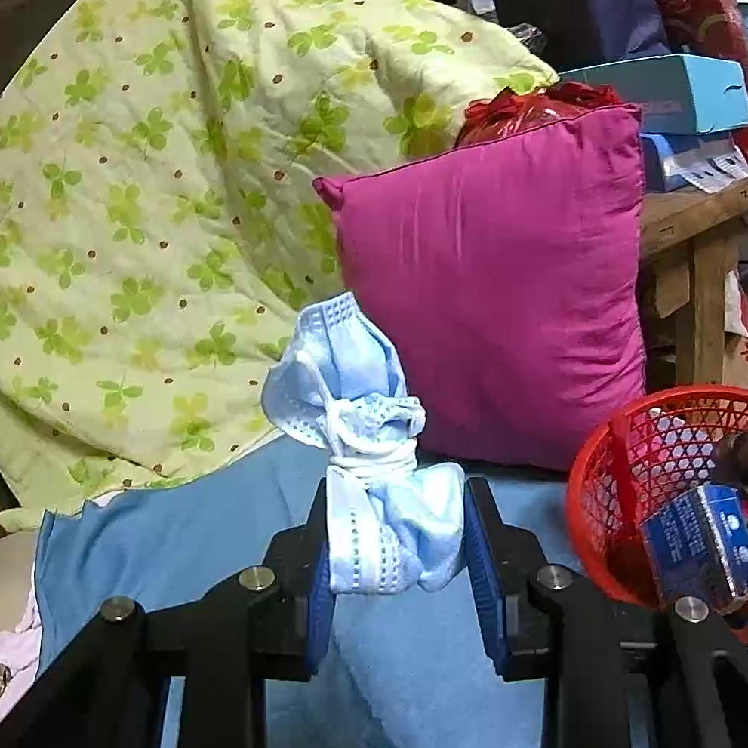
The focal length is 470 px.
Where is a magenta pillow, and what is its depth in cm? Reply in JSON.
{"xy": [493, 257], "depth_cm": 39.8}
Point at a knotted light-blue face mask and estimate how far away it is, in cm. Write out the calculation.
Position in the image: (337, 386)
Endpoints: (312, 305), (417, 582)
Size in the image = sqrt((417 - 312)^2 + (582 - 305)^2) = 296 px
Actual size: about 7.1 cm
Distance = focal length * actual size / size in the image = 470 * 7.1 / 296 = 11.3 cm
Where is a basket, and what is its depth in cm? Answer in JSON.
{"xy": [669, 434], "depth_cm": 36.6}
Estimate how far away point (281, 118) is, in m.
0.685
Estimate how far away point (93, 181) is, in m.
0.813
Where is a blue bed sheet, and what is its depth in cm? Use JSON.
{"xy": [404, 734], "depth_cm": 29.4}
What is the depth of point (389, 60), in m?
0.574
